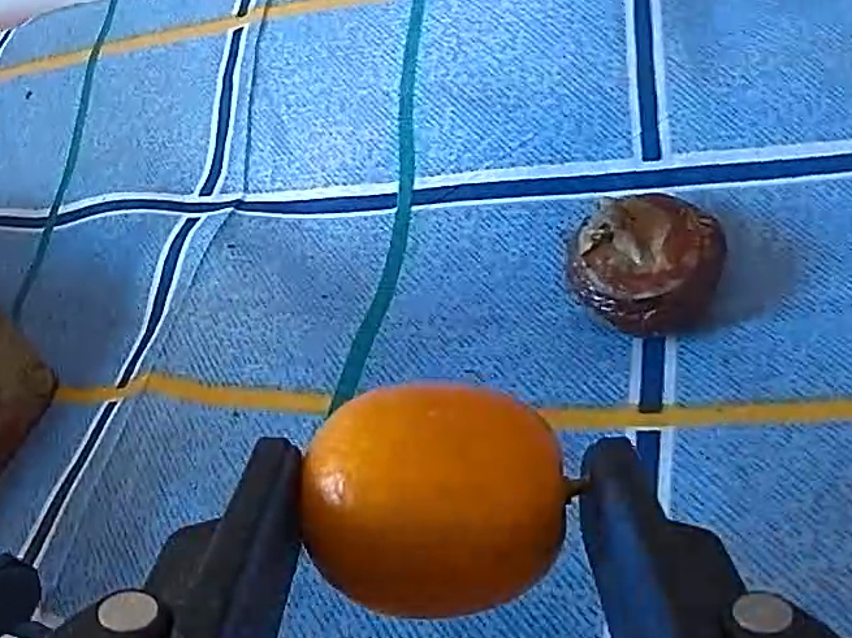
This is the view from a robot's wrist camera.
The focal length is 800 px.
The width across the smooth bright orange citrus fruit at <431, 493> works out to 3.6 cm.
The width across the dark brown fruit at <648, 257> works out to 3.9 cm.
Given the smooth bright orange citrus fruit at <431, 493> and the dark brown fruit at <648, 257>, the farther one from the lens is the dark brown fruit.
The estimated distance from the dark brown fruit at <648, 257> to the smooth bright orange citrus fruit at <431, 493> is 11.2 cm.
